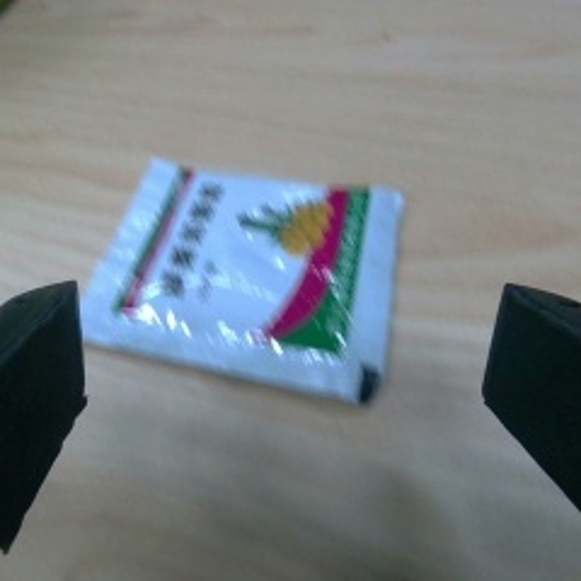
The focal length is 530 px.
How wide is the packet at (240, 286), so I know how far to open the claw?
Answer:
0.084 m
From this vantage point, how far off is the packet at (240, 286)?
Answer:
0.145 m
